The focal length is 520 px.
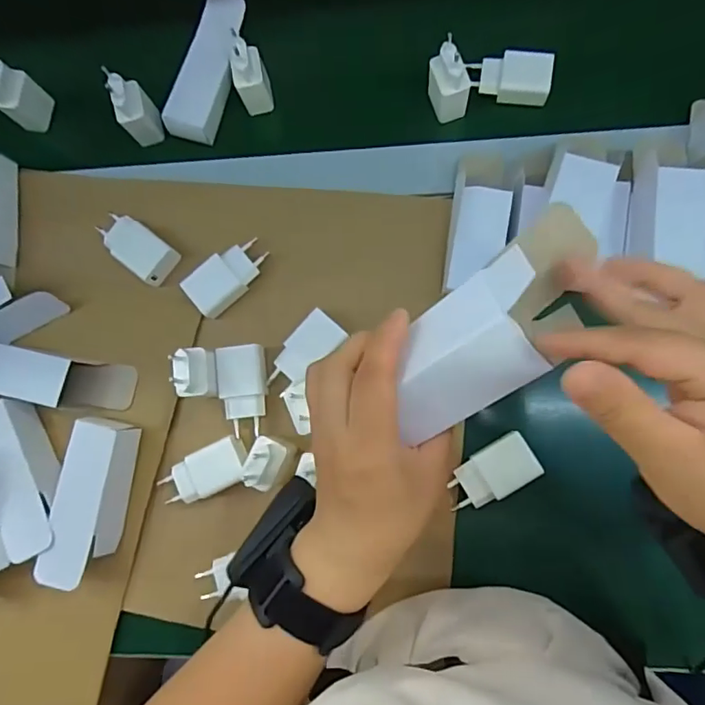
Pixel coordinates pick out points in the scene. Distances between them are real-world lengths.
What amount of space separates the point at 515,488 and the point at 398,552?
183 mm

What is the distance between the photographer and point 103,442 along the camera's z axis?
43.0 centimetres

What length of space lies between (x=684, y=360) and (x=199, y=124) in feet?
1.489

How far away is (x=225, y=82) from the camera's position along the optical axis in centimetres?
49.9

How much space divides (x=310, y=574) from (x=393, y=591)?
0.648 feet

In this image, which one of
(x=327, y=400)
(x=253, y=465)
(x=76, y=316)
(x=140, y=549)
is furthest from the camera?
(x=76, y=316)

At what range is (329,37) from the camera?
77.2 cm

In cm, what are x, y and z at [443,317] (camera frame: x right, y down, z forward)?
(4.3, -1.7, 24.9)

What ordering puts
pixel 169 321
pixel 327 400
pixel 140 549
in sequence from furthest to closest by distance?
pixel 169 321, pixel 140 549, pixel 327 400

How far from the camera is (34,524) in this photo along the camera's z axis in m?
0.433

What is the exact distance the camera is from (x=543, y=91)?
18.51 inches

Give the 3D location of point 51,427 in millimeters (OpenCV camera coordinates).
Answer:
(-273, 68, 473)

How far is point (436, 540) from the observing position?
44.0 cm

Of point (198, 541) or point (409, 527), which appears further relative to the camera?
point (198, 541)

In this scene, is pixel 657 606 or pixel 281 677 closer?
pixel 281 677

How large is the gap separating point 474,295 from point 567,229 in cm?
5.0

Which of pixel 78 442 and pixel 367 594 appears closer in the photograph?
pixel 367 594

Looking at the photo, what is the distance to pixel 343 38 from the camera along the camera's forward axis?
77.7 centimetres

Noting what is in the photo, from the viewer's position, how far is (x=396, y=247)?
0.494 metres

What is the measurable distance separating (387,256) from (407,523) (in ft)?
0.978

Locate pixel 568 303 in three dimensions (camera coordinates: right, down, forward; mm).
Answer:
(103, -23, 249)

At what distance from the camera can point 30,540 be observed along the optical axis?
0.433m

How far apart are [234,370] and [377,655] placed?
0.796 feet
